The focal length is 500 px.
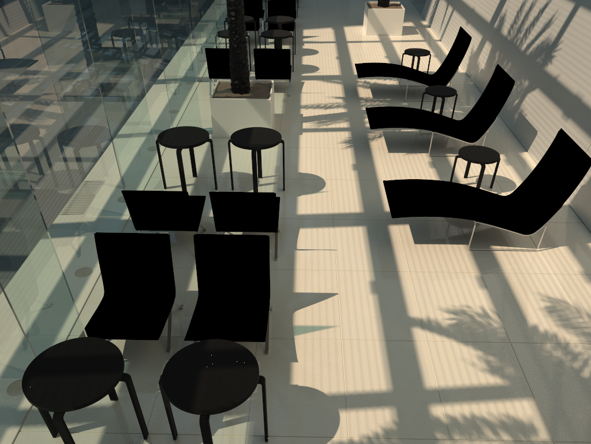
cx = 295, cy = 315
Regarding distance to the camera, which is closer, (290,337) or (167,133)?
(290,337)

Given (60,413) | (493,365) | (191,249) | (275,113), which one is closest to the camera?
(60,413)

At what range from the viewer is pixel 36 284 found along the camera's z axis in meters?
3.80

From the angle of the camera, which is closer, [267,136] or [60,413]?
[60,413]

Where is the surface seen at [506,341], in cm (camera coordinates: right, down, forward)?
(205, 25, 490)

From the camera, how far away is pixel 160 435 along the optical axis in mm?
4063

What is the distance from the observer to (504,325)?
16.7 ft

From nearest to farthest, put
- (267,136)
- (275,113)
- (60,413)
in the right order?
(60,413), (267,136), (275,113)

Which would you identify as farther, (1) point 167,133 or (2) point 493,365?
(1) point 167,133

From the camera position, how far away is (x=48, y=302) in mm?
3911

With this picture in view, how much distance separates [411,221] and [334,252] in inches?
50.1

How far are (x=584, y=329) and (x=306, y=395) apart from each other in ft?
9.61

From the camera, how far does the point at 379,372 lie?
15.1 feet

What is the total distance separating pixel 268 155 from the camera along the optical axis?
807 centimetres

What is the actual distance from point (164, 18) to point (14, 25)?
433cm

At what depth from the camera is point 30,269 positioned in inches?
146

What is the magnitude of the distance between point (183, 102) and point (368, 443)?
22.4 feet

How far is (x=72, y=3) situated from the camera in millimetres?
4891

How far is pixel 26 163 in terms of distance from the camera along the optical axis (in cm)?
413

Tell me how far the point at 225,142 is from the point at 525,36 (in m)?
5.72

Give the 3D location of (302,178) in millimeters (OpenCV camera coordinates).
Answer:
(107, -2041, 7484)

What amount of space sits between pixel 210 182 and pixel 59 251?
10.2ft

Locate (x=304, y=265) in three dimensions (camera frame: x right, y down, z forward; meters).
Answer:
(0.10, -0.58, 5.83)
